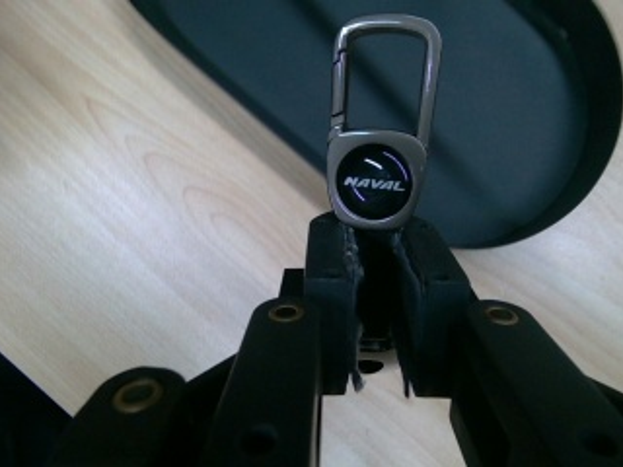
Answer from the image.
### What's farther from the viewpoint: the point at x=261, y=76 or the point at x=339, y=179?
The point at x=261, y=76 is farther.

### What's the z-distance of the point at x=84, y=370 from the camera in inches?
Somewhere near 9.6 inches.

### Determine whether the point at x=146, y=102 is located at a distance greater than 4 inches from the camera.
yes

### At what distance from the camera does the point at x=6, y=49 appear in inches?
9.7 inches or so.

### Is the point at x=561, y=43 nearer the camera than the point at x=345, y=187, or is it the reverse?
The point at x=345, y=187.

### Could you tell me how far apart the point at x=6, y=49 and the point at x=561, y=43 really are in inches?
That's roughly 12.3 inches.

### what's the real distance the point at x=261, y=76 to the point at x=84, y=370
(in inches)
About 7.6 inches apart.

